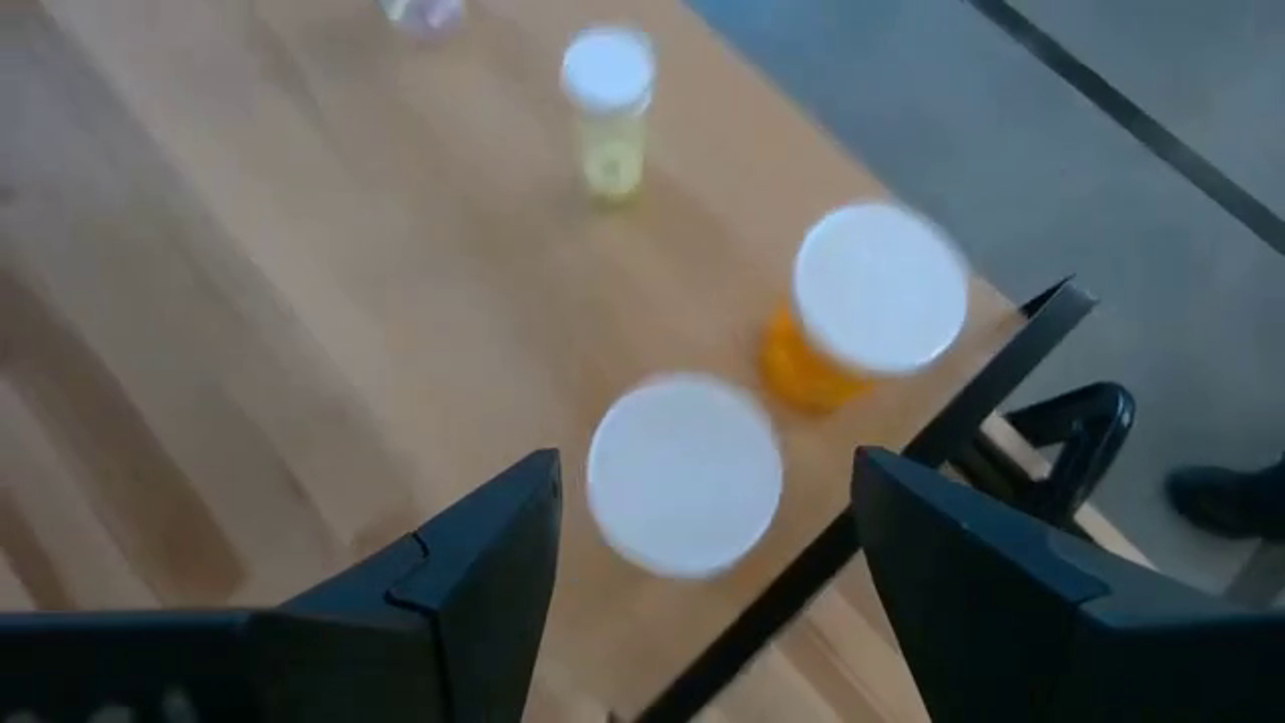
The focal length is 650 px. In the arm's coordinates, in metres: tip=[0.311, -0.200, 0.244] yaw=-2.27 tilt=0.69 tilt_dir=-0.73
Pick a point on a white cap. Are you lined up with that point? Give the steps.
White cap: pixel (685, 454)
Spot straight below the gripper: (700, 501)
Offset right in the picture ≈ -0.003 m
Offset up in the picture ≈ 0.010 m
Picture right, in the arm's axes = (cos(yaw), sin(yaw)) = (cos(-2.27), sin(-2.27)) = (-0.644, -0.765)
Picture up, in the arm's axes = (-sin(yaw), cos(yaw)) = (0.765, -0.644)
Move = offset right × picture right + offset up × picture up = -0.003 × (-0.644, -0.765) + 0.010 × (0.765, -0.644) = (0.010, -0.004) m
Goal = tip + move = (0.311, -0.200) + (0.010, -0.004) = (0.321, -0.204) m
Distance to move = √(0.010² + (-0.004)²) = 0.011 m
Lined up (within 0.02 m)? 0.011 < 0.02, so yes
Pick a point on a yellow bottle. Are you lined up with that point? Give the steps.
Yellow bottle: pixel (609, 63)
Spot straight below the gripper: (700, 501)
Offset right in the picture ≈ -0.024 m
Offset up in the picture ≈ 0.121 m
Picture right, in the arm's axes = (cos(yaw), sin(yaw)) = (cos(-2.27), sin(-2.27)) = (-0.644, -0.765)
Picture up, in the arm's axes = (-sin(yaw), cos(yaw)) = (0.765, -0.644)
Move = offset right × picture right + offset up × picture up = -0.024 × (-0.644, -0.765) + 0.121 × (0.765, -0.644) = (0.108, -0.060) m
Goal = tip + move = (0.311, -0.200) + (0.108, -0.060) = (0.419, -0.260) m
Distance to move = √(0.108² + (-0.060)²) = 0.124 m
Lined up (within 0.02 m)? 0.124 ≥ 0.02, so no
